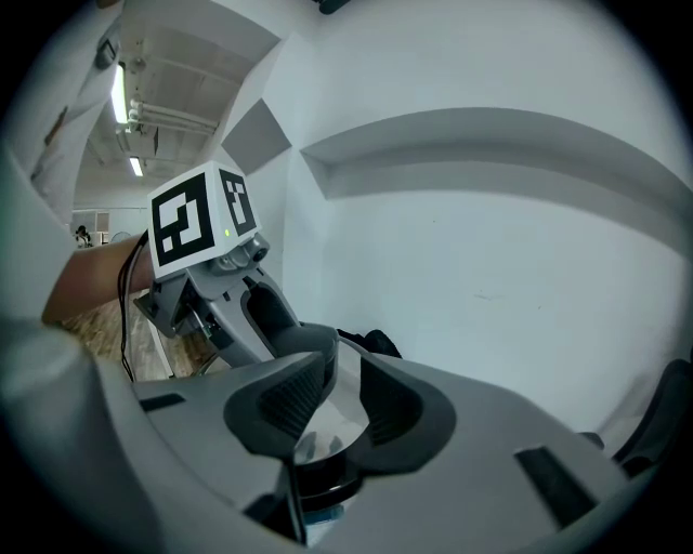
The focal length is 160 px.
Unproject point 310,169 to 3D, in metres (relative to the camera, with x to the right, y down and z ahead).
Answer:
(-0.133, -0.390, 0.546)

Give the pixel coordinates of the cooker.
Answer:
(318,476)

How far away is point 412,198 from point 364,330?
478 millimetres

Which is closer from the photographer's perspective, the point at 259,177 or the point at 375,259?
the point at 375,259

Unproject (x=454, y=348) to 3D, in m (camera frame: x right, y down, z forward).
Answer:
(0.327, 0.230, 0.415)

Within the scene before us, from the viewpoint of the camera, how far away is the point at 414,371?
0.075 metres

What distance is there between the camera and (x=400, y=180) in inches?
18.32

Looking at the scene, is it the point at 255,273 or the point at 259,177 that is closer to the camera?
the point at 255,273

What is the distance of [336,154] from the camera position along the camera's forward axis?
1.688 feet

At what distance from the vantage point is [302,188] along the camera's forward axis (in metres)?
0.541

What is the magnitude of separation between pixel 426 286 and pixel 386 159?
0.436m

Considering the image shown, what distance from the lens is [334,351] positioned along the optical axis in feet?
0.484

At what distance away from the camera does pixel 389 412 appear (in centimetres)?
7.2

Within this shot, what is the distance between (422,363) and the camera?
1.539 feet

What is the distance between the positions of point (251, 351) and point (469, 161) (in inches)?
24.02

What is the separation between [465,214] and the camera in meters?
0.377

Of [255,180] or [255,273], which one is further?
[255,180]

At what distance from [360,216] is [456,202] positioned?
31.2 cm
